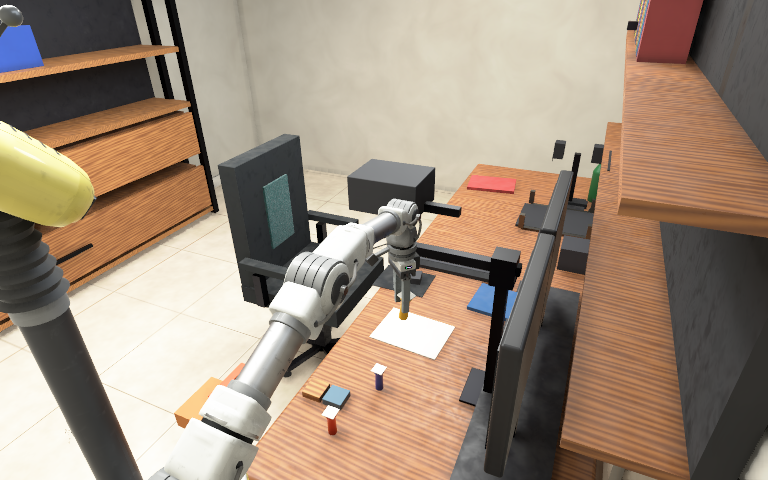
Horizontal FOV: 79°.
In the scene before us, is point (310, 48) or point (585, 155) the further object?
point (310, 48)

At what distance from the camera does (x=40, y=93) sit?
3.05m

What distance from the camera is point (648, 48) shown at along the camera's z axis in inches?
59.32

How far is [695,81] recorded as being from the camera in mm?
1249

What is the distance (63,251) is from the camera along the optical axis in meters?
2.96

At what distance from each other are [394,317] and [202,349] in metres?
1.47

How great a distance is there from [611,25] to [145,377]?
12.378ft

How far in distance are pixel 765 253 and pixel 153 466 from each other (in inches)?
88.14

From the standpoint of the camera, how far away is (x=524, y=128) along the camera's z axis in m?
3.95

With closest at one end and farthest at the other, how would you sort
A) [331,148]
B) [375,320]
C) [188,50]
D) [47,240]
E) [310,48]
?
[375,320]
[47,240]
[188,50]
[310,48]
[331,148]

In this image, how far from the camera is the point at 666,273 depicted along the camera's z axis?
128.4 centimetres

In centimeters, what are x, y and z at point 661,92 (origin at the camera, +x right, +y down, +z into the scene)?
(67.4, -35.9, 114.3)

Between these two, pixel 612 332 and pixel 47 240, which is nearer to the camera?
pixel 612 332

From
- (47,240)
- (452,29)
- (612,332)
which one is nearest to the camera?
(612,332)

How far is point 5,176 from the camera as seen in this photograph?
42.1 centimetres

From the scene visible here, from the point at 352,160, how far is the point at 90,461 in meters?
4.32

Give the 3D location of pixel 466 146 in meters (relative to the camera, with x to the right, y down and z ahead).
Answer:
(0.743, -0.842, 4.237)

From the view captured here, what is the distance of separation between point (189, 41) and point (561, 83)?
3.17 metres

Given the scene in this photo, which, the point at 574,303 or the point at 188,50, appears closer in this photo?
the point at 574,303

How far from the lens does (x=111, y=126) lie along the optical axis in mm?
3116

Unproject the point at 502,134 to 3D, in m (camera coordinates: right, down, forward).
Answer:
(1.021, -0.909, 4.053)

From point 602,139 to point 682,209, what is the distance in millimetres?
3517

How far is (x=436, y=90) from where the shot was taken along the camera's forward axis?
13.512 feet
